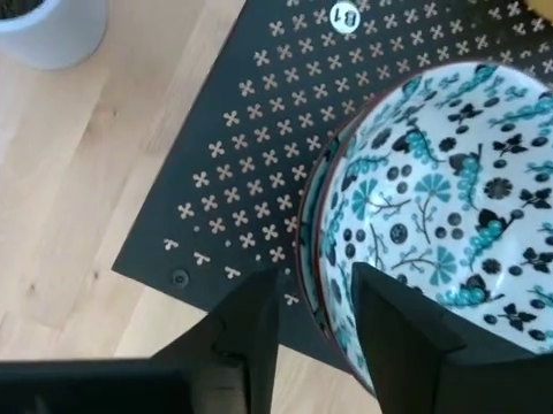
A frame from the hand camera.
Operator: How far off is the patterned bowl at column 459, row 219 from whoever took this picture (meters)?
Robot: 0.165 meters
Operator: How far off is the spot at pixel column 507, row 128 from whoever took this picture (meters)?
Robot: 0.143 meters
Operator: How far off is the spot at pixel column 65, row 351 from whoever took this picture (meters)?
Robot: 0.315 meters
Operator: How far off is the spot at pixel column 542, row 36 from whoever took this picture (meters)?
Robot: 0.194 meters
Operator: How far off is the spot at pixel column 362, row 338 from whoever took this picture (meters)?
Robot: 0.096 meters
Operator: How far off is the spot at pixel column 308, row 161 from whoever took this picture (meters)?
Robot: 0.186 meters
